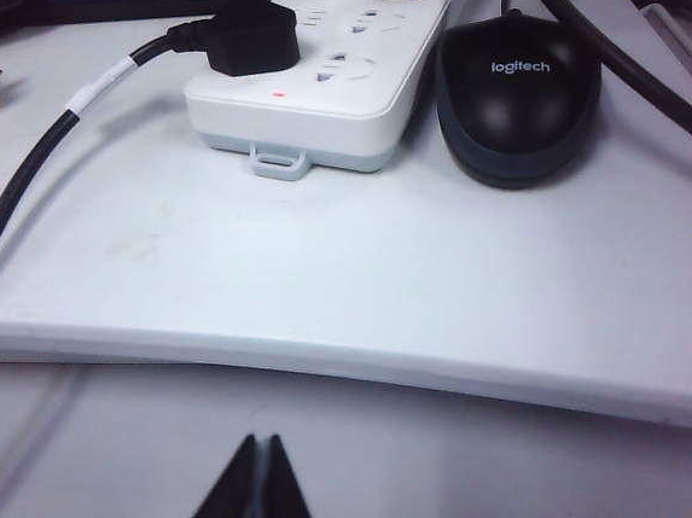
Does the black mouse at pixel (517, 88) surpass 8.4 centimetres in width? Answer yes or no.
No
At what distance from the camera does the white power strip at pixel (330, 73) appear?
Its depth is about 21.9 centimetres.
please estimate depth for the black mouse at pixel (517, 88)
Somewhere near 19.1 centimetres.
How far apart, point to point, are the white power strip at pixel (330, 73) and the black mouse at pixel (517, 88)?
Around 7.1 centimetres.
